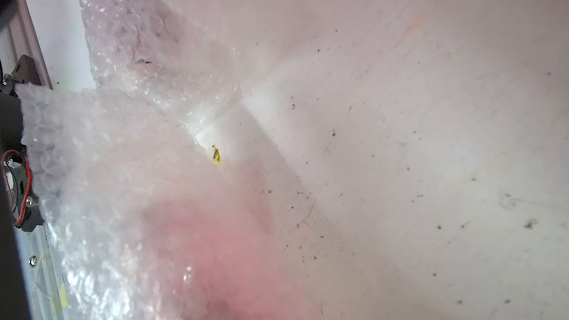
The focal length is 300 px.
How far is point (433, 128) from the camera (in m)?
0.120
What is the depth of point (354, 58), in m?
0.142
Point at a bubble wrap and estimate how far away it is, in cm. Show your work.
Pixel: (155, 58)
Edge pixels: (95, 79), (163, 2)
Apparent span = √((163 − 95)² + (79 − 2)²) = 103 px
Actual span ≈ 5.3 cm
Depth = focal length × actual span ÷ apparent span = 300 × 5.3 ÷ 103 = 15.4 cm
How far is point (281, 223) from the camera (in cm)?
15.0
